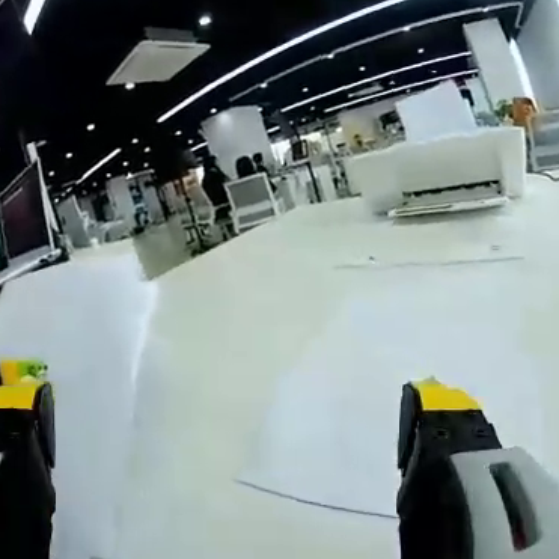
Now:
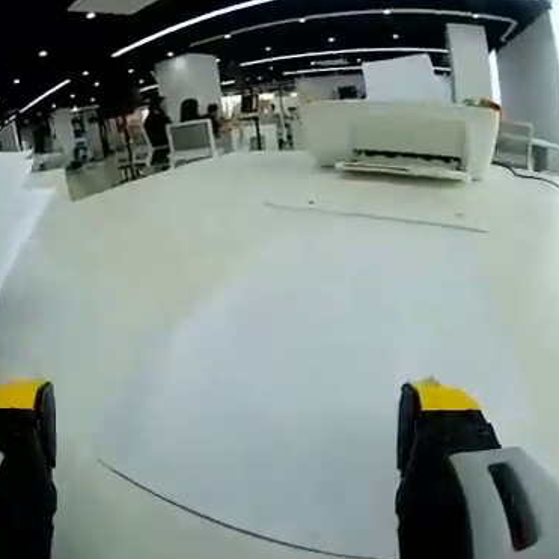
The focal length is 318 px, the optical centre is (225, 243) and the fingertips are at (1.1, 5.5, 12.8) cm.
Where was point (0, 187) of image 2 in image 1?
[118, 288]
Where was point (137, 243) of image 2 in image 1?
[233, 314]
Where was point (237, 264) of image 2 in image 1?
[319, 325]
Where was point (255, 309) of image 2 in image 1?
[339, 361]
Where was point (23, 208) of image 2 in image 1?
[141, 304]
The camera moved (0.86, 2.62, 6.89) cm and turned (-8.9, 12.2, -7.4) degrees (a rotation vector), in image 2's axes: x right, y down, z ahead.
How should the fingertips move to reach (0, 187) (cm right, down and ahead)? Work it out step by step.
Match in image 1: (118, 288)
Lens distortion: too large to triangulate
Depth by eye ≈ 20.4 cm
Right of the camera ≈ -17.8 cm
Down from the camera ≈ -4.5 cm
Offset = (right, down, depth) - fingertips = (-17.8, -4.5, 20.4) - (1.1, 5.5, 12.8) = (-18.9, -10.0, 7.6) cm
Between the fingers? no
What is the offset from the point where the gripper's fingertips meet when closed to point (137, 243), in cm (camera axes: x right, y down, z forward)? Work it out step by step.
Match in image 1: (233, 314)
Lens distortion: too large to triangulate
Depth by eye ≈ 35.5 cm
Right of the camera ≈ -10.0 cm
Down from the camera ≈ -0.1 cm
Offset = (right, down, depth) - fingertips = (-10.0, -0.1, 35.5) - (1.1, 5.5, 12.8) = (-11.1, -5.6, 22.7) cm
Between the fingers? no
